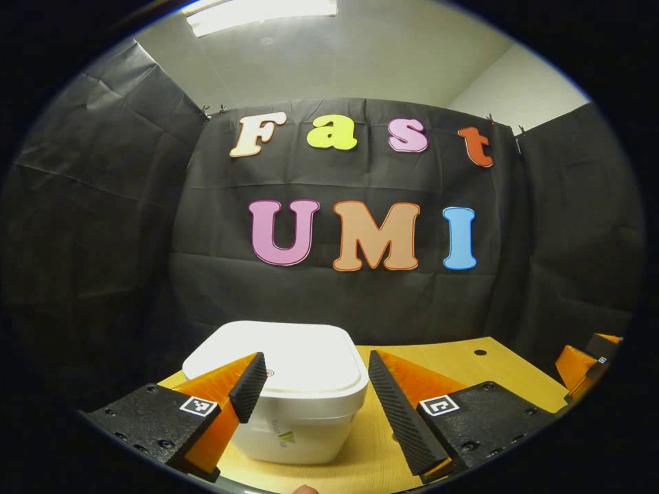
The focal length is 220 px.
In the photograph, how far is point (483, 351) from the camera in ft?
1.850

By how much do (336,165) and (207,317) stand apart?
933mm

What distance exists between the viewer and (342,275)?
81.7 cm

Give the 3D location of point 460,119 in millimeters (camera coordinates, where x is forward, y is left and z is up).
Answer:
(786, -696, 753)

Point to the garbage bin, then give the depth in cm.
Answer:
(292,405), 14.6 cm

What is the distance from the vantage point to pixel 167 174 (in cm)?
71.6

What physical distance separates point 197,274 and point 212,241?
178 mm

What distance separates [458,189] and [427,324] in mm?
652

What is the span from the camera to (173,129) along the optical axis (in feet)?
2.138

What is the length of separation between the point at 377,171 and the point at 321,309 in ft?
2.224

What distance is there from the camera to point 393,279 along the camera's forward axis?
802 millimetres

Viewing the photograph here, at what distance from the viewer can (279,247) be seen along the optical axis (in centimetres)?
82.8

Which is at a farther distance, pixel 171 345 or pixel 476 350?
pixel 171 345

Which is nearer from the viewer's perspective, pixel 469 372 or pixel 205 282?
pixel 469 372

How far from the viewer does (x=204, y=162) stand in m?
0.857

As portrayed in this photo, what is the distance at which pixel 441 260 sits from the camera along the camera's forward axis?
782 mm

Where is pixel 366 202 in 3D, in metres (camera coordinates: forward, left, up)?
(0.832, -0.148, 0.198)
